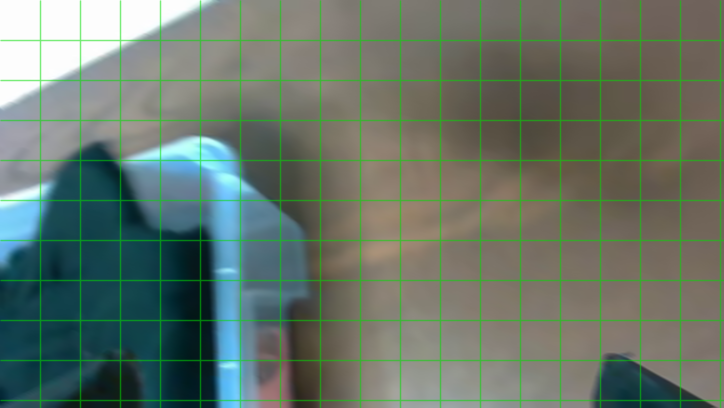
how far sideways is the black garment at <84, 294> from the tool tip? 0.170 m left
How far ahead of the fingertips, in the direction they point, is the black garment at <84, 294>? 0.159 m
